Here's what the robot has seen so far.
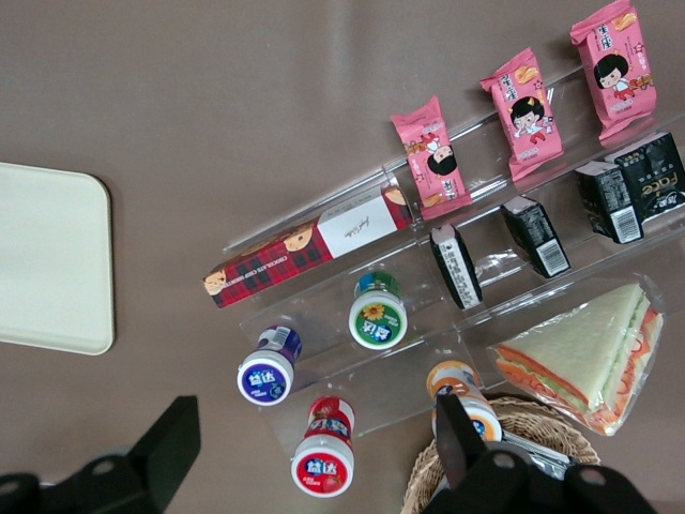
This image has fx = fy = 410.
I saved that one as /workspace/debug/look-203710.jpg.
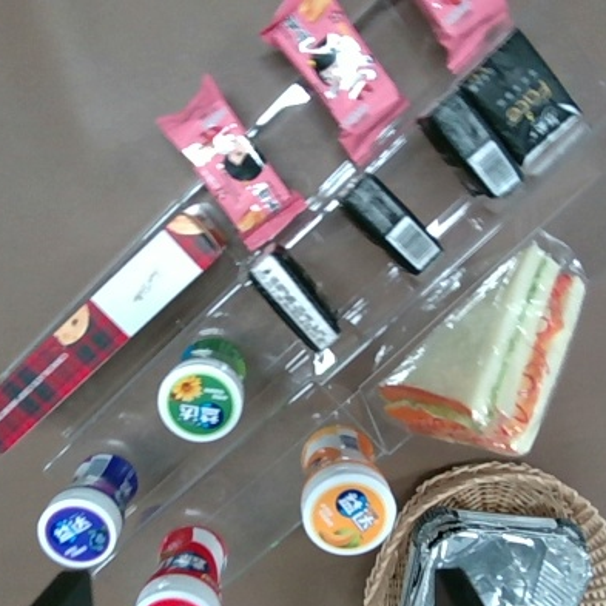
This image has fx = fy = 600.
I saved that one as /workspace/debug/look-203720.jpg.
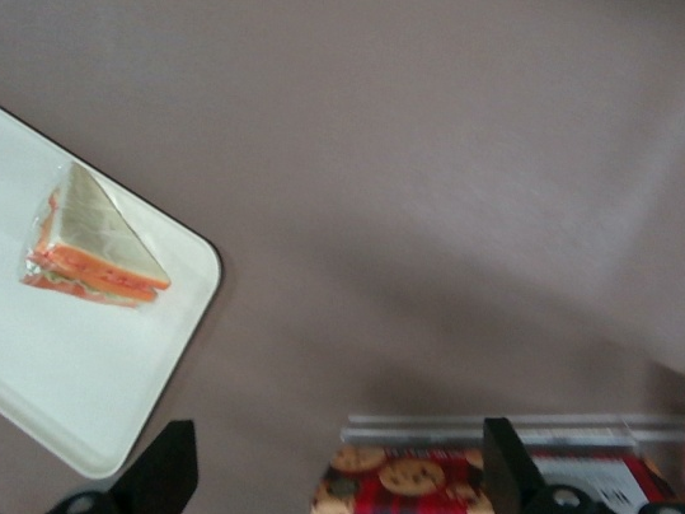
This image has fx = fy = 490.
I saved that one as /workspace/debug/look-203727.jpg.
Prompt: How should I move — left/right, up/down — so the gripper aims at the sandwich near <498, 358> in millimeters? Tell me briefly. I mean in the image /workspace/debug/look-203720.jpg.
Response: Move the gripper 114 mm to the right and 38 mm up.

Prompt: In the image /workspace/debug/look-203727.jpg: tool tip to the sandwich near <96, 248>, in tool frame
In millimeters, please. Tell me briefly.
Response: I'd say 221 mm to the left, 27 mm up and 251 mm forward.

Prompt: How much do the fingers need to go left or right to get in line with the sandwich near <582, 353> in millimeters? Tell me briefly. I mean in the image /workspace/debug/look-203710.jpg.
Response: 198 mm to the right to line up with the sandwich near <582, 353>.

